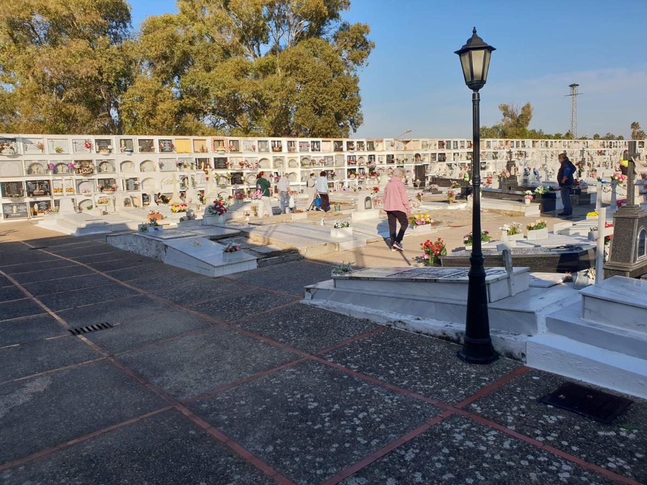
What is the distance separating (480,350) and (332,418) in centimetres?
164

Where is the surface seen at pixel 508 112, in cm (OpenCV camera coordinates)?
(2544, -1789, 6725)

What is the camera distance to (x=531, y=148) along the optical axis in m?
39.7

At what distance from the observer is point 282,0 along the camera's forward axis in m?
35.9

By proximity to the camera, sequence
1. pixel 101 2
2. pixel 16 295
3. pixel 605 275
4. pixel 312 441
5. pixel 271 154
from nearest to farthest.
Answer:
pixel 312 441
pixel 605 275
pixel 16 295
pixel 271 154
pixel 101 2

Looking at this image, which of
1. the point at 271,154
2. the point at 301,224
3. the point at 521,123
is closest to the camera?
the point at 301,224

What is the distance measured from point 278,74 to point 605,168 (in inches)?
898

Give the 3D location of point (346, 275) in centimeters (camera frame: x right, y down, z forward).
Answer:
(32, 45, 664)

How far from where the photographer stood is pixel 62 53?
28656 millimetres

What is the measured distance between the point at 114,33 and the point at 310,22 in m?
14.1

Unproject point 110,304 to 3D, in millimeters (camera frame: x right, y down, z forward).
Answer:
(-3371, 976, 7738)

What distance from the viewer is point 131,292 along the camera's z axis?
8477 mm

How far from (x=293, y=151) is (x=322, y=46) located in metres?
12.3

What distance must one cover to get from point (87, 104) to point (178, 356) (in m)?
32.1

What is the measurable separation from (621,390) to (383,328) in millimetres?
2490

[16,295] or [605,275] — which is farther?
[16,295]

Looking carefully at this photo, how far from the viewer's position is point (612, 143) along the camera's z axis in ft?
155

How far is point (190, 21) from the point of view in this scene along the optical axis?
117 feet

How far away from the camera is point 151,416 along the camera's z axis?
12.9ft

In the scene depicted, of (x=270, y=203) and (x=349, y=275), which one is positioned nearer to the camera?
(x=349, y=275)

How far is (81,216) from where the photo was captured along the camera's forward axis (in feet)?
59.6

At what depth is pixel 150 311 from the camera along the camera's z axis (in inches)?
283

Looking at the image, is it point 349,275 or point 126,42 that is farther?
point 126,42
